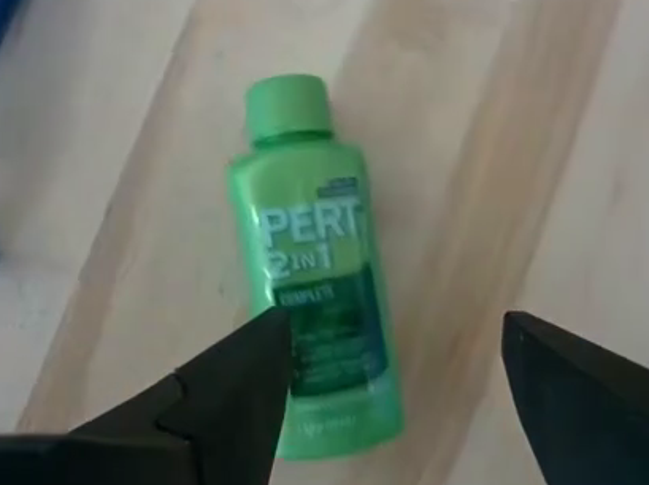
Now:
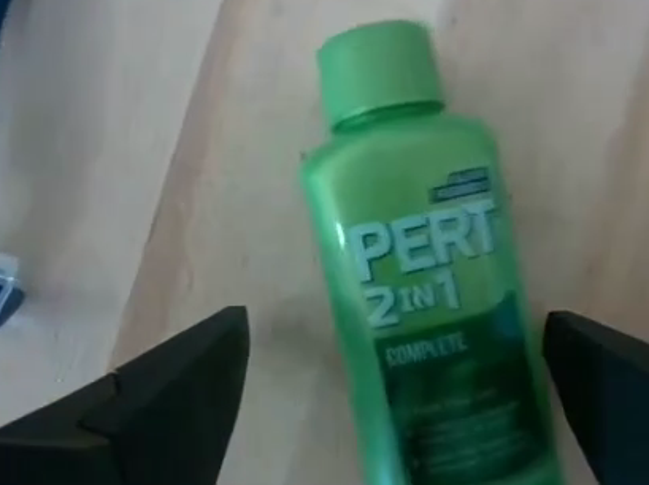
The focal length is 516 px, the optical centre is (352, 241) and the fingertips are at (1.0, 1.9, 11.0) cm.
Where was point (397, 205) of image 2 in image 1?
[293, 198]
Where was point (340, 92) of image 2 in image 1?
[260, 120]
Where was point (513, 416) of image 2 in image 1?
[363, 345]
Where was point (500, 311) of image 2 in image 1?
[359, 274]
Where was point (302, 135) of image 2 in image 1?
[229, 147]
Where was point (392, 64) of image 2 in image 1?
[298, 103]
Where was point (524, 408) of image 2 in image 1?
[372, 340]
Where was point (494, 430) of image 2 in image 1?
[349, 354]
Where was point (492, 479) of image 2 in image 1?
[347, 387]
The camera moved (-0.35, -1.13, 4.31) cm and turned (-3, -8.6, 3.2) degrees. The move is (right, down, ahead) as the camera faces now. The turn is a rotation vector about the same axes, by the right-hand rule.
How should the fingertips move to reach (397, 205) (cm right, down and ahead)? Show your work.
Match in image 1: (293, 198)
Lens distortion: small
With the camera's turn undone = (293, 198) rotated by (3, 8.6, -3.2) degrees = (368, 172)
Shift in y = 172 - 205 = -33 px
Pixels from centre = 172 - 241 = -69 px
Depth = (focal length * move down - pixels from centre * move ahead) / shift = (516 * (-1.13) - (-69) * 4.31) / (-33) = (-583.08 - (-297.39)) / (-33) = -285.69 / (-33) = 8.7 cm
Right of the camera = (x - centre x) * depth / focal length = (397 - 352) * 8.7 / 516 = 0.8 cm
Down from the camera = (y - centre y) * depth / focal length = (205 - 241) * 8.7 / 516 = -0.6 cm
From the fingertips = (right, down, depth) - fingertips = (0.8, -0.6, 8.7) - (1.0, 1.9, 11.0) = (-0.2, -2.5, -2.3) cm
Would closing now pinch that exact spot? no
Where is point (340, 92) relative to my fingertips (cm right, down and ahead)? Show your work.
Match in image 1: (260, 120)
Lens distortion: small
With the camera's turn undone = (260, 120) rotated by (3, 8.6, -3.2) degrees = (330, 97)
Shift in x = 330 - 340 = -10 px
Pixels from centre = 330 - 352 = -22 px
Depth = (focal length * move right - pixels from centre * move ahead) / shift = (516 * (-0.35) - (-22) * 4.31) / (-10) = (-180.6 - (-94.82)) / (-10) = -85.78 / (-10) = 8.6 cm
Right of the camera = (x - centre x) * depth / focal length = (340 - 352) * 8.6 / 516 = -0.2 cm
Down from the camera = (y - centre y) * depth / focal length = (92 - 241) * 8.6 / 516 = -2.5 cm
From the fingertips = (right, down, depth) - fingertips = (-0.2, -2.5, 8.6) - (1.0, 1.9, 11.0) = (-1.2, -4.4, -2.4) cm
Would closing now pinch that exact spot? no
